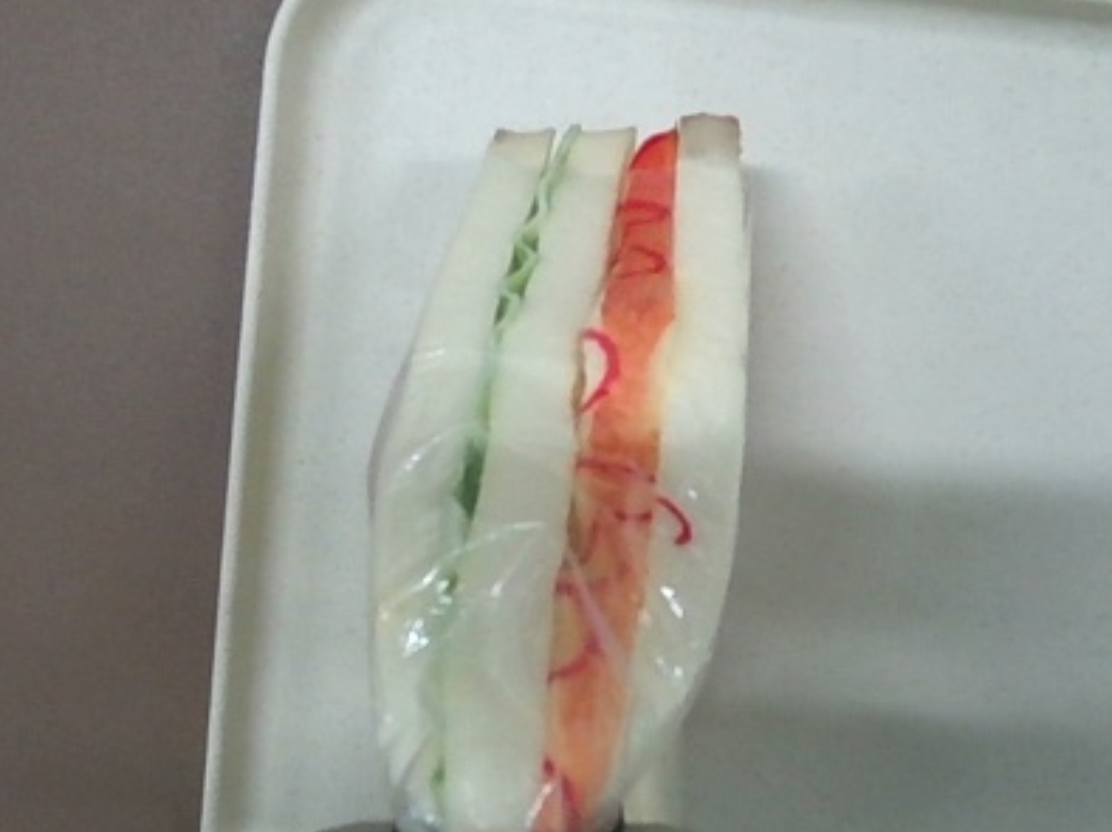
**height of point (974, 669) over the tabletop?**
0.0 cm.

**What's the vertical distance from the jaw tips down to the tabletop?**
8.1 cm.

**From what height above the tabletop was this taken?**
23.5 cm.

